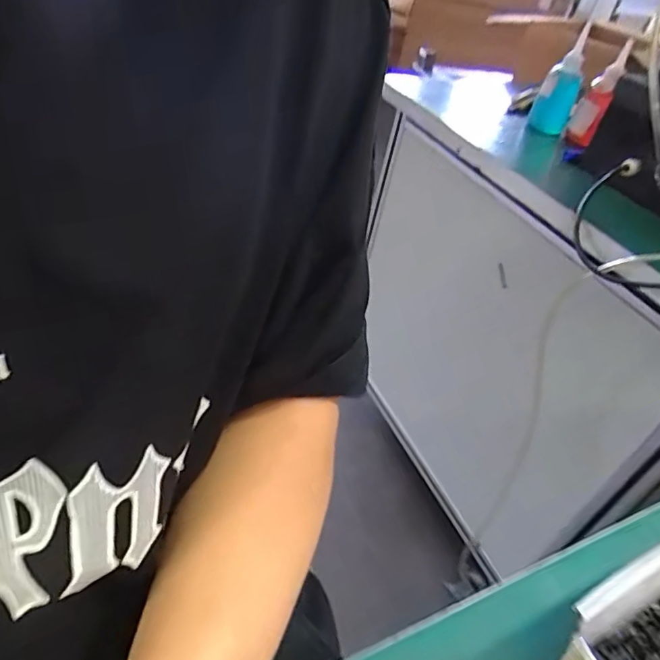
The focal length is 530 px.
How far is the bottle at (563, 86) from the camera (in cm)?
90.2
